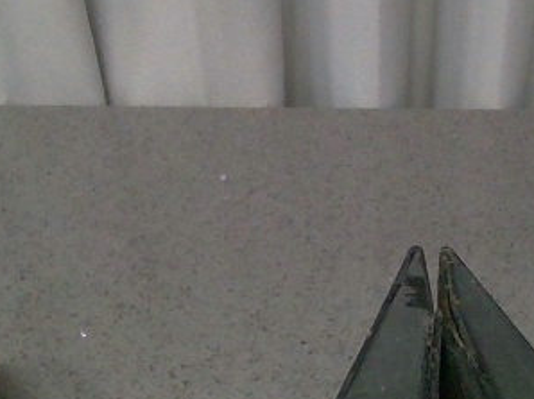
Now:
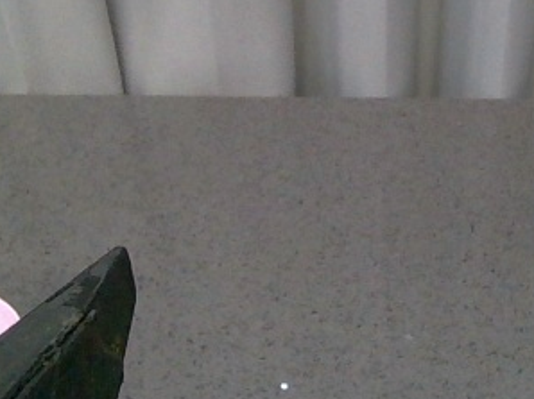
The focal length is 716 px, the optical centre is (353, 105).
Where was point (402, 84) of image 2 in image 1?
[395, 94]
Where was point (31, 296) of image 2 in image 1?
[5, 326]
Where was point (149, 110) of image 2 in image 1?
[132, 121]
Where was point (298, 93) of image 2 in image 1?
[287, 104]
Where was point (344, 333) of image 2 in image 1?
[335, 366]
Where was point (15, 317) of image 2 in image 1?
out of view
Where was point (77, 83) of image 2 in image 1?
[58, 93]
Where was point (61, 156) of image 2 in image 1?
[40, 172]
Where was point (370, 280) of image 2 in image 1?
[362, 306]
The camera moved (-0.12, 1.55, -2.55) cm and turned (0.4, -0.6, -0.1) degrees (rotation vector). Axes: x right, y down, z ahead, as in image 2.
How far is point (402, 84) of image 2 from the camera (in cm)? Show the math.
Match in image 1: (395, 94)
Lens distortion: small
Without the rotation = (395, 94) rotated by (-0.4, 0.6, 0.1) degrees = (403, 99)
Disparity in y = 99 - 84 = 15 px
Pixels from centre = 99 - 105 = -6 px
Depth = (focal length * move down - pixels from centre * move ahead) / disparity = (716 * 1.55 - (-6) * (-2.55)) / 15 = (1109.8 - 15.3) / 15 = 1094.5 / 15 = 73.0 cm
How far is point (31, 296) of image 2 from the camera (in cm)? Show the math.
Match in image 1: (5, 326)
Lens distortion: small
Without the rotation = (5, 326) rotated by (-0.4, 0.6, 0.1) degrees = (13, 330)
Disparity in y = 330 - 296 = 34 px
Pixels from centre = 330 - 105 = 225 px
Depth = (focal length * move down - pixels from centre * move ahead) / disparity = (716 * 1.55 - 225 * (-2.55)) / 34 = (1109.8 - (-573.75)) / 34 = 1683.55 / 34 = 49.5 cm
